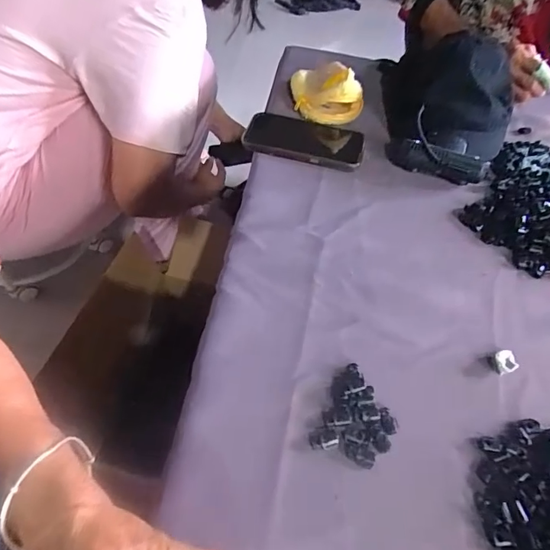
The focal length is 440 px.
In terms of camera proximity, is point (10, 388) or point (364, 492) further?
point (364, 492)

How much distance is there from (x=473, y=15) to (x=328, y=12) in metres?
1.390

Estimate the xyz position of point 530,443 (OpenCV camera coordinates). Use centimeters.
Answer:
(19.9, 13.1, 34.4)

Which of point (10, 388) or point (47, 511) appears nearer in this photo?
point (47, 511)

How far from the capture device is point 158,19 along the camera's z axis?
0.609 m

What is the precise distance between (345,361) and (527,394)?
15.7 cm

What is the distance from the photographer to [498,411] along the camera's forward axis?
1.203 feet

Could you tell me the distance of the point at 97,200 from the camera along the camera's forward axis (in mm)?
772

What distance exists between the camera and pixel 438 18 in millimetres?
749

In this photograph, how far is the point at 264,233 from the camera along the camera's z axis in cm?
46.9

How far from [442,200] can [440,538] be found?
0.354 metres

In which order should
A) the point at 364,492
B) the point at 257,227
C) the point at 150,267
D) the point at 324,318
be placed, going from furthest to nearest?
the point at 150,267 > the point at 257,227 > the point at 324,318 > the point at 364,492

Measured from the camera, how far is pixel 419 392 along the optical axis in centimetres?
36.9

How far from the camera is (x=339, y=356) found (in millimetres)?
386

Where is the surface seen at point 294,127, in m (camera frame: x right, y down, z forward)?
(0.026, -0.195, 0.587)

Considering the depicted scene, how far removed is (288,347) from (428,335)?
13.0 centimetres

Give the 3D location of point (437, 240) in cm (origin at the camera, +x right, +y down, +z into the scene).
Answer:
(17.7, -3.7, 48.2)

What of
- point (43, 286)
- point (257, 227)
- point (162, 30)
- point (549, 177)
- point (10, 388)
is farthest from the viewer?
point (43, 286)

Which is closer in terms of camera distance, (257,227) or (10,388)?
(10,388)

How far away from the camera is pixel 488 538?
0.309m

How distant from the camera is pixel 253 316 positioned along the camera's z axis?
1.337ft

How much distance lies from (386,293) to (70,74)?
1.814ft

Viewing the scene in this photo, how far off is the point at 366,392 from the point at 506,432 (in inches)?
4.52
